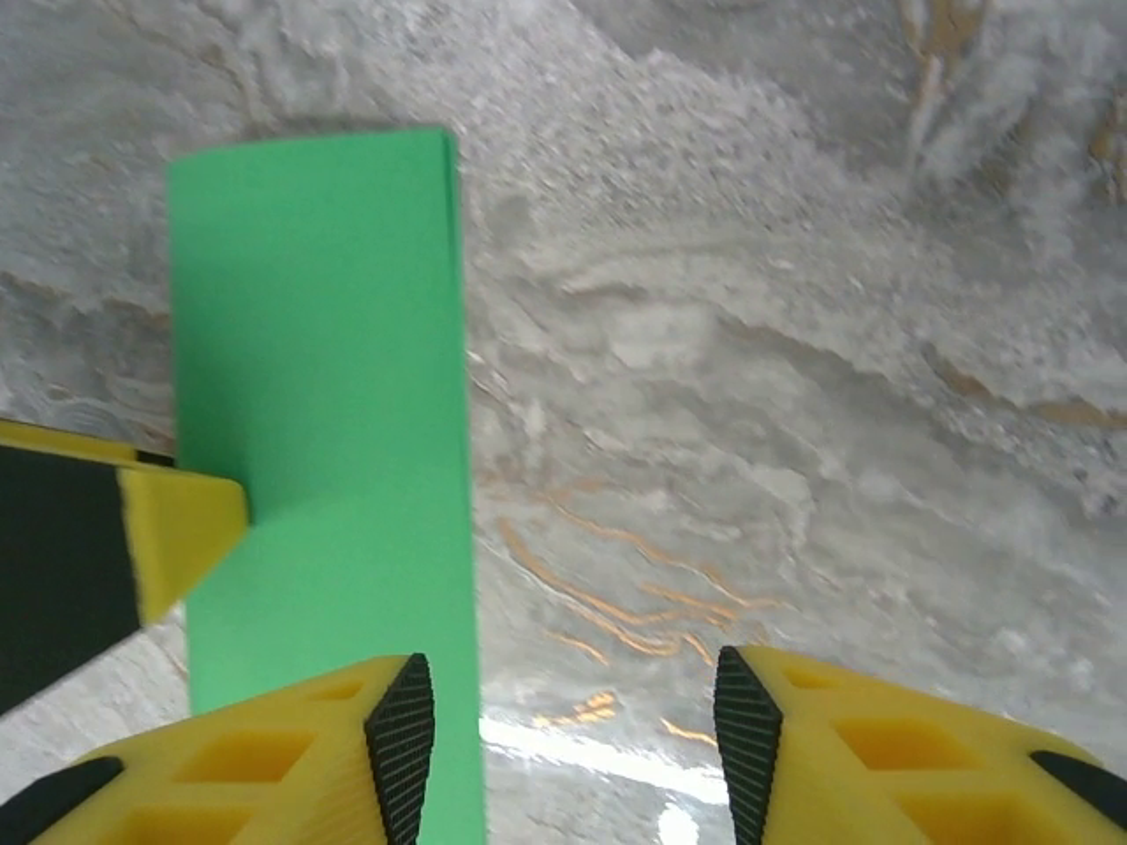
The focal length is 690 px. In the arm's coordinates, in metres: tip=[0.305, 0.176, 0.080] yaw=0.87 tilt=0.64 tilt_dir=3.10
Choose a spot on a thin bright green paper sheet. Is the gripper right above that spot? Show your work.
Thin bright green paper sheet: pixel (319, 347)
Where the gripper would land: (697, 592)
Gap right in the image ~ -0.100 m
Gap up in the image ~ 0.063 m
Image right, in the arm's axes = (cos(yaw), sin(yaw)) = (cos(0.87), sin(0.87)) = (0.645, 0.764)
Image up, in the arm's axes = (-sin(yaw), cos(yaw)) = (-0.764, 0.645)
Move = gap right * image right + gap up * image up = -0.100 * (0.645, 0.764) + 0.063 * (-0.764, 0.645) = (-0.113, -0.036) m
New position = tip + move = (0.305, 0.176) + (-0.113, -0.036) = (0.192, 0.140) m
Length of the move = sqrt((-0.113)**2 + (-0.036)**2) = 0.119 m
Lined up (within 0.02 m)? 0.119 >= 0.02, so no
